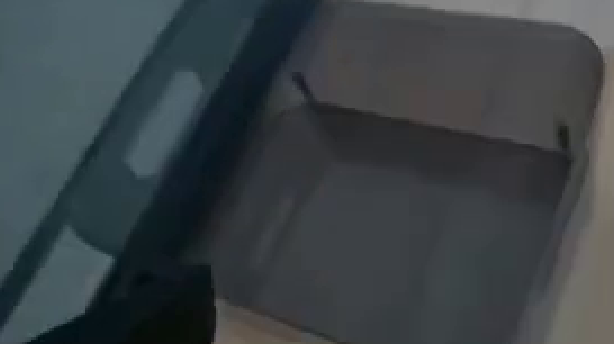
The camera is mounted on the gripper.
Guess how far the dark-grey basket at (410, 216) is from the lens. -> Approximately 34.2 cm.
Guess how far the point at (457, 165) is from the lens. -> Approximately 34.6 cm.
Guess how far the point at (468, 131) is from the lens. -> Approximately 35.3 cm.
Guess how far the point at (289, 28) is from the lens. -> Approximately 35.6 cm.
Guess how far the point at (208, 113) is from the lens. -> Approximately 36.6 cm.
Guess how far the point at (475, 194) is from the lens. -> Approximately 33.4 cm.
Not the pixel distance, the real one: how far is the dark-grey basket at (410, 216) from the point at (457, 165)? -> Approximately 3.4 cm.
